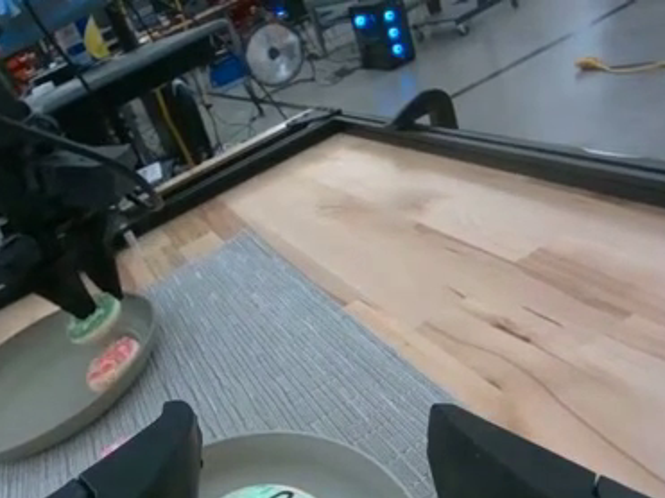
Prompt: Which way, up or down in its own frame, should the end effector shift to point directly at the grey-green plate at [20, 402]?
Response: Down.

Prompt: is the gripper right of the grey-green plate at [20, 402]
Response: Yes.

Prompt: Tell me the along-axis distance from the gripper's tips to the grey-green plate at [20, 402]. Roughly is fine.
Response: 33 centimetres.

